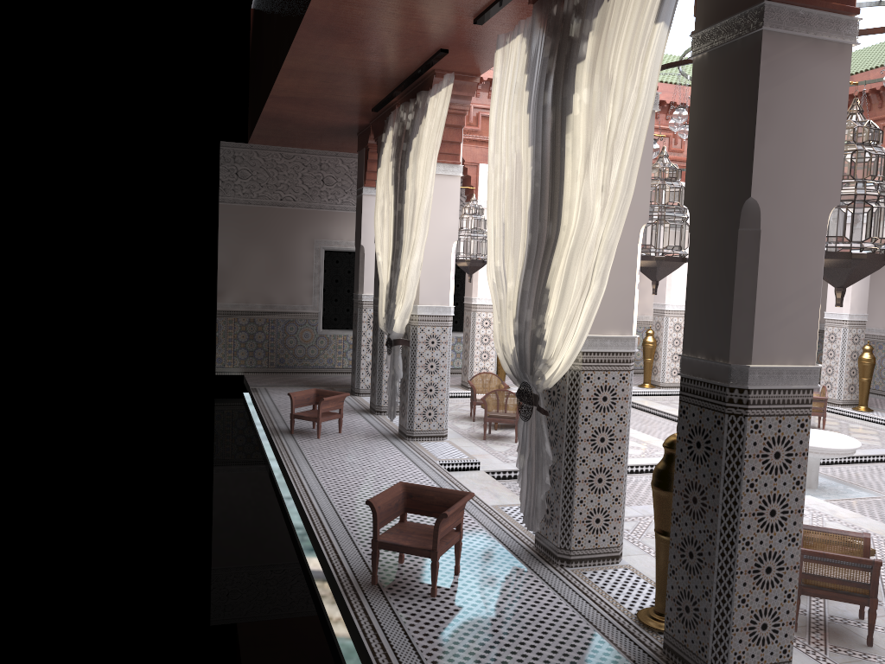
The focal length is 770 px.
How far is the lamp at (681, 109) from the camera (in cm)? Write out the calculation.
Endpoints: (689, 47), (676, 132)
Actual size ≈ 45.1 cm
Size in pixels = √((689 - 676)² + (132 - 47)²) = 86 px
Depth = focal length × actual size / size in pixels = 770 × 45.1 / 86 = 403.8 cm
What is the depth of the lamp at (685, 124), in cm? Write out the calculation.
Endpoints: (690, 75), (681, 138)
Actual size ≈ 36.4 cm
Size in pixels = √((690 - 681)² + (138 - 75)²) = 64 px
Depth = focal length × actual size / size in pixels = 770 × 36.4 / 64 = 437.9 cm
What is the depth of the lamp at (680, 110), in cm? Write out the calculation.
Endpoints: (682, 67), (679, 136)
Actual size ≈ 38.4 cm
Size in pixels = √((682 - 679)² + (136 - 67)²) = 69 px
Depth = focal length × actual size / size in pixels = 770 × 38.4 / 69 = 428.5 cm
